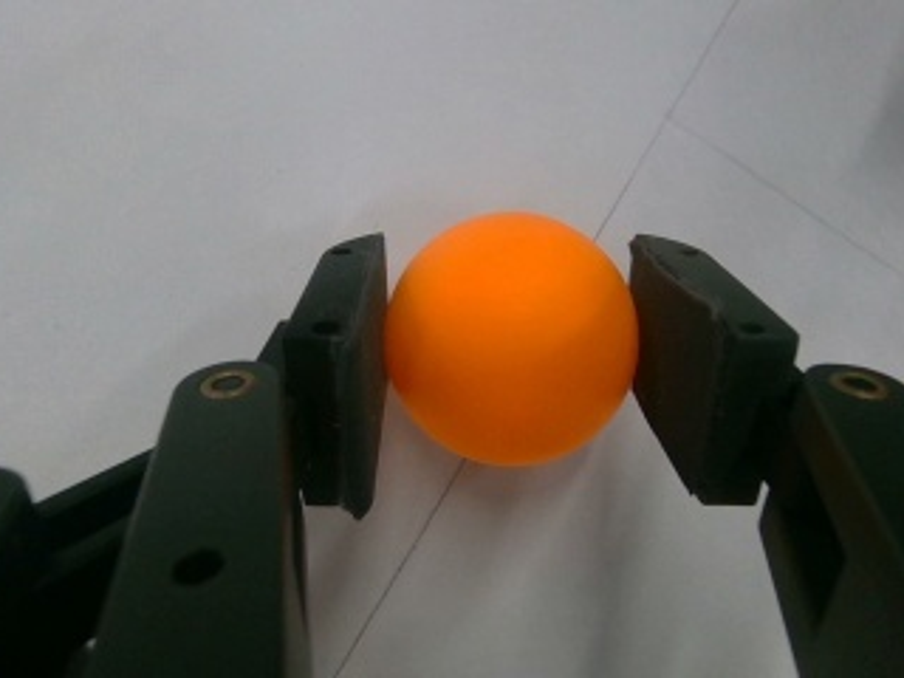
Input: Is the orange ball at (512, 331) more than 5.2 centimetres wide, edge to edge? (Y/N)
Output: N
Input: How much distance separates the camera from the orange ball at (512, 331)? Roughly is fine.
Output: Close to 0.07 metres.
